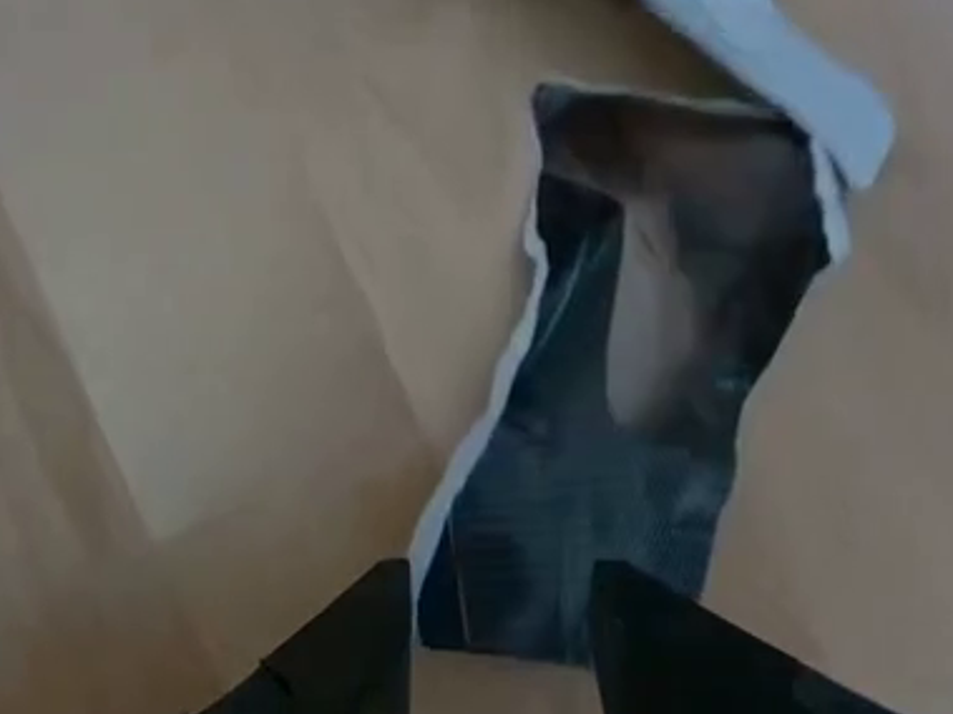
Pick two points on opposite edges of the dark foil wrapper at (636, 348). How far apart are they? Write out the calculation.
Physical size ≈ 9.1 cm
Opposite edges: (553, 662), (701, 106)
Size in pixels = √((701 - 553)² + (662 - 106)²) = 575 px
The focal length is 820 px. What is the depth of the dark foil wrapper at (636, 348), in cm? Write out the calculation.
Distance from the camera = focal length · physical size / size in pixels = 820 · 9.1 / 575 = 13.0 cm
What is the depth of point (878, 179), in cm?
13.6
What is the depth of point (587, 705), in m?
0.12
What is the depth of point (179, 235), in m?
0.12
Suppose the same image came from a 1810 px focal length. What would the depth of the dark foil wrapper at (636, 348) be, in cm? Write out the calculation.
Distance from the camera = focal length · physical size / size in pixels = 1810 · 9.1 / 575 = 28.6 cm
